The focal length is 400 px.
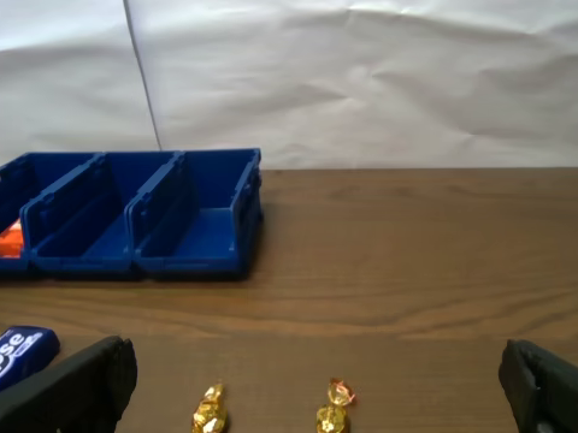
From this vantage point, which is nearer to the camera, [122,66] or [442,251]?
[442,251]

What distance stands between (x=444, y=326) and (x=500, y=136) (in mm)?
356

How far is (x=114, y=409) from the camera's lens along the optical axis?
3.58 inches

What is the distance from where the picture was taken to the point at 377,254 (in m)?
0.407

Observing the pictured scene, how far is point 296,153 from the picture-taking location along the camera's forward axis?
59.4 centimetres

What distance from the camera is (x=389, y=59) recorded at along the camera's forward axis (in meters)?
0.511

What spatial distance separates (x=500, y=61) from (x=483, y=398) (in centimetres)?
43.1

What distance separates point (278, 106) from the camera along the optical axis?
0.561 meters

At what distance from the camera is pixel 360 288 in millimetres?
364

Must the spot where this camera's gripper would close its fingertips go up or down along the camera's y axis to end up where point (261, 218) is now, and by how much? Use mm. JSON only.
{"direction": "up", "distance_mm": 29}

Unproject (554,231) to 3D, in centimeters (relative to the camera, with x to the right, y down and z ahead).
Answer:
(29.8, 1.7, 41.7)

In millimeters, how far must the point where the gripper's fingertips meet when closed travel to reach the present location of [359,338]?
227

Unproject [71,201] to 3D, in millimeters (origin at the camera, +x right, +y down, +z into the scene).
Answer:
(-225, -16, 429)

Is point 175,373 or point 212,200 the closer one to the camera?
point 175,373

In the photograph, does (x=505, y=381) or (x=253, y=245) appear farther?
(x=253, y=245)

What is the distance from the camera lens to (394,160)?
0.580m

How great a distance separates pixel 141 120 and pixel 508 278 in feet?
1.722

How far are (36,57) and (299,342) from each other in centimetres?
54.3

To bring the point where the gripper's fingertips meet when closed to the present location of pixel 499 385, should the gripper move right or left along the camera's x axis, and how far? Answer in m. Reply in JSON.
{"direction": "right", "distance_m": 0.138}

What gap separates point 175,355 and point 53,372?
256 mm

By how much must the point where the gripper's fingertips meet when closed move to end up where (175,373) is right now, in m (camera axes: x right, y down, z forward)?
(-0.093, 0.086, 0.200)

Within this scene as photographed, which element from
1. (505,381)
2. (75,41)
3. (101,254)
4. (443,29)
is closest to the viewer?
(505,381)

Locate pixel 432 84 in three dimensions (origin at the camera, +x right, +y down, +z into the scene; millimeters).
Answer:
(195, -178, 519)

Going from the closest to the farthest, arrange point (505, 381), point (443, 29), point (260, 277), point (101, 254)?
point (505, 381), point (260, 277), point (101, 254), point (443, 29)

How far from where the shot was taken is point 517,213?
45.5 cm

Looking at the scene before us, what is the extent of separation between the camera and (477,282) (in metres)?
0.356

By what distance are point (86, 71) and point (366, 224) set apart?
0.441m
